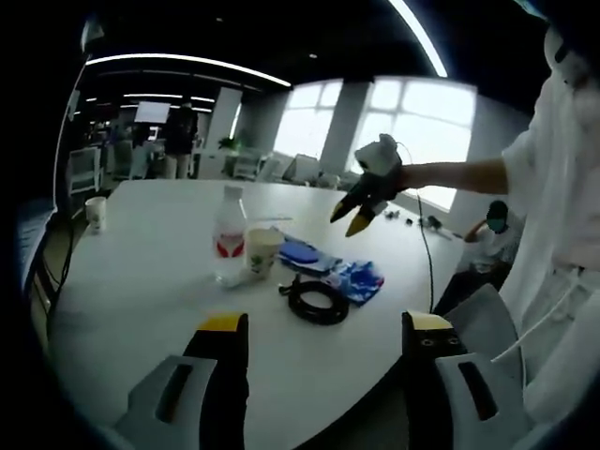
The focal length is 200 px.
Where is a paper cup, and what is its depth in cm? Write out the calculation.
Position in the image: (263, 243)
Endpoints: (264, 229), (264, 277)
Size in pixels = 277 - 229 = 48 px
Actual size ~ 9.4 cm
Depth = focal length * actual size / size in pixels = 200 * 9.4 / 48 = 39.2 cm
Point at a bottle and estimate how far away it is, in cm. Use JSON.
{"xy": [228, 243], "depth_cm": 28.4}
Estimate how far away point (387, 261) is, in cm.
61.4
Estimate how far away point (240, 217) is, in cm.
29.0
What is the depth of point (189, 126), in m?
1.889
